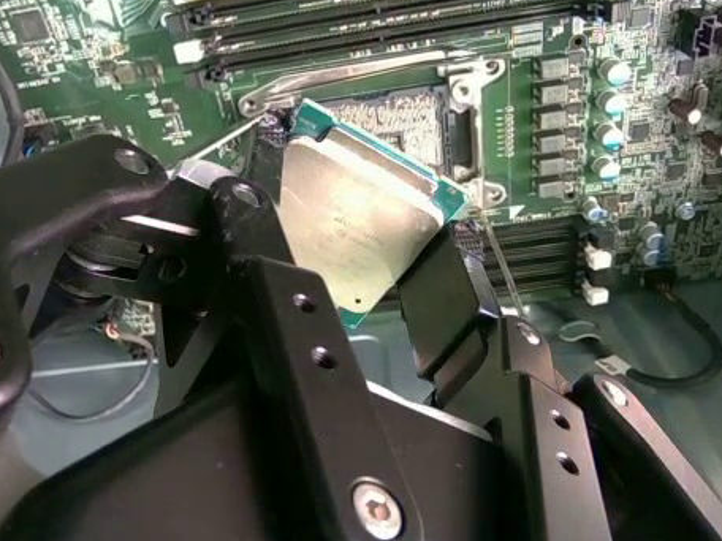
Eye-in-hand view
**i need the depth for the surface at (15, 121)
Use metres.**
Its depth is about 0.226 m.

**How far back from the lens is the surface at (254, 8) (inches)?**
About 8.5 in from the camera.

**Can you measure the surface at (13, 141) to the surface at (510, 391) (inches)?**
About 8.2 in.

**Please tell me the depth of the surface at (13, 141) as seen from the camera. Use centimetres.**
The surface at (13, 141) sits about 22.4 cm away.

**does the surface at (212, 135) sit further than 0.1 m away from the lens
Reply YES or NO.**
YES

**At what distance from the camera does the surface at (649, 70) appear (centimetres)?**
24.4 cm from the camera.

